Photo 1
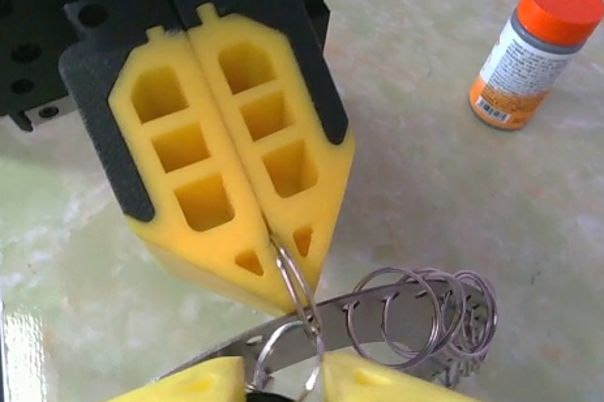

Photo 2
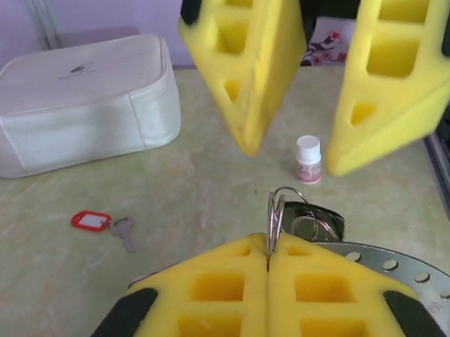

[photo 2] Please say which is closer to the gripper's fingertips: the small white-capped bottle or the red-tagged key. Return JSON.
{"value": "small white-capped bottle"}

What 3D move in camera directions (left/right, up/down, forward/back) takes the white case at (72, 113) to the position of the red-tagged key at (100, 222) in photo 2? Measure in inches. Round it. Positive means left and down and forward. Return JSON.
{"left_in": -2, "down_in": 5, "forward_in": -2}

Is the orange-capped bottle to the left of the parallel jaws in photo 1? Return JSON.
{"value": false}

